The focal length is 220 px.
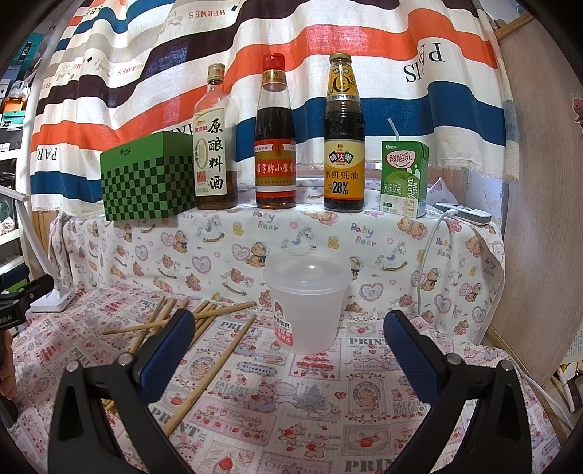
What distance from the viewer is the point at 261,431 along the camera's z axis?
138 mm

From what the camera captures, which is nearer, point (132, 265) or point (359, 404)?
point (359, 404)

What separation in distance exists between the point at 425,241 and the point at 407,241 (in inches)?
1.12

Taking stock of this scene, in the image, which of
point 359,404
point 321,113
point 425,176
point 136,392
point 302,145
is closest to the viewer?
point 136,392

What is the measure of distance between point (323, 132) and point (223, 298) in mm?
303

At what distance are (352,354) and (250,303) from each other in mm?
173

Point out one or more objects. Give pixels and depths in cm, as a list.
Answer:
- green checkered box [146,179]: 27.8 cm
- translucent plastic cup [306,310]: 21.2 cm
- patterned tabletop [310,412]: 15.9 cm
- small drink carton [403,179]: 27.6 cm
- bear-print cloth [226,241]: 31.6 cm

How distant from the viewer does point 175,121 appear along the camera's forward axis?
0.371m

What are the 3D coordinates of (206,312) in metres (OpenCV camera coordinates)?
(-0.121, 0.096, 0.299)

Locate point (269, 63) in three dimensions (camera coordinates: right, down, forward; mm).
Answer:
(-32, -282, 260)

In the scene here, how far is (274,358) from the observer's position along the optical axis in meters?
0.231

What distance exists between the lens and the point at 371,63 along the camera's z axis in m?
0.250

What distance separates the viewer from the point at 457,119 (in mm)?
182

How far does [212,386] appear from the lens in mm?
184

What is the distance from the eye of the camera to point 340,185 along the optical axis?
28.5cm

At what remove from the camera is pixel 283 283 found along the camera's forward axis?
20.9 centimetres

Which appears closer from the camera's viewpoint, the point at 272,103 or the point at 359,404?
the point at 359,404

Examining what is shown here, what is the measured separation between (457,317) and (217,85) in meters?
0.574
